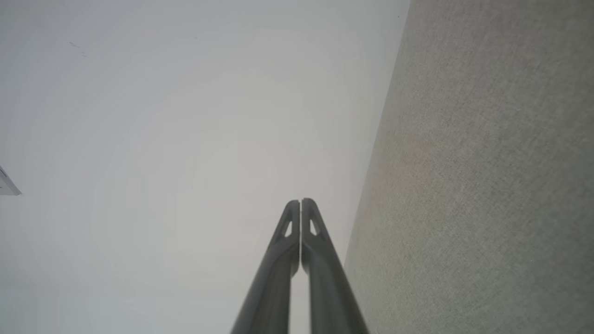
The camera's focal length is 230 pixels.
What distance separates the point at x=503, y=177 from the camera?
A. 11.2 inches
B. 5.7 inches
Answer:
B
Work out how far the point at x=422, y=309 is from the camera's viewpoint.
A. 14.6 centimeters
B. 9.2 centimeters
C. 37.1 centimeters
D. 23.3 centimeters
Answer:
D
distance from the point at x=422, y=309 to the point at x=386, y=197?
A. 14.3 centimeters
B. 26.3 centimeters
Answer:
A
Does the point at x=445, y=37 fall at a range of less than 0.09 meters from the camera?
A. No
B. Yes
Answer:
A
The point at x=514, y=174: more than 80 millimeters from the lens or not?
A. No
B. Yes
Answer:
B
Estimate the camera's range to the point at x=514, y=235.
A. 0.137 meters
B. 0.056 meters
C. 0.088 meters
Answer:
A
